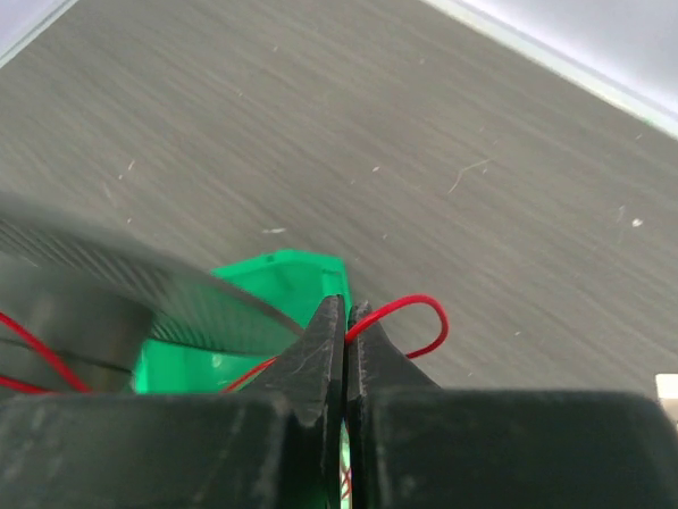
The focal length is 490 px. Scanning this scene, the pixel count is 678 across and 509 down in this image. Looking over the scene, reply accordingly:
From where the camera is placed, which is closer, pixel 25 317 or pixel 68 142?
pixel 25 317

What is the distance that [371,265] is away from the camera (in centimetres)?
48.3

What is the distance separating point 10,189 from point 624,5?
67.4 cm

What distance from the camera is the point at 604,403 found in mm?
34

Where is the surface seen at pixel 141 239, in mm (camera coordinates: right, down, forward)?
(-207, -16, 523)

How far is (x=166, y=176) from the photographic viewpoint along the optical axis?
0.544 m

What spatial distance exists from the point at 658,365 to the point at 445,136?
0.296m

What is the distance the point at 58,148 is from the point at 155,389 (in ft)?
1.105

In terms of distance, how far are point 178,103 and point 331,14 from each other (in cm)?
21.1

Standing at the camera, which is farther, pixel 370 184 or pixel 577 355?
pixel 370 184

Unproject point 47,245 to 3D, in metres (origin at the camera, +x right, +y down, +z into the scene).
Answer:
(-0.076, -0.002, 0.130)

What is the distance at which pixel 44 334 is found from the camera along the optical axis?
0.145m

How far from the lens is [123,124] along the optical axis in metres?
0.574

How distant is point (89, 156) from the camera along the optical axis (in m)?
0.565

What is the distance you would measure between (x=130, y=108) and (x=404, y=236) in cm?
35.8

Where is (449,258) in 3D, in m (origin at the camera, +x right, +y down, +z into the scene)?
(0.108, 0.004, 0.475)

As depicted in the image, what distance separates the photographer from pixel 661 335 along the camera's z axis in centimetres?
42.8

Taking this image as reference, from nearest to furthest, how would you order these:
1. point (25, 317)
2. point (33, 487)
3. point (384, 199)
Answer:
point (33, 487), point (25, 317), point (384, 199)

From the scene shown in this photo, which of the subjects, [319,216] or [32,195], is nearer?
[319,216]

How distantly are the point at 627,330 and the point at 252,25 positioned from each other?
20.91 inches

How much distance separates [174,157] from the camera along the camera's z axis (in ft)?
1.808

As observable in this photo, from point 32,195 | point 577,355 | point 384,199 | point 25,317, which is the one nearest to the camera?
point 25,317

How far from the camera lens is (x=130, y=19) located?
2.052ft
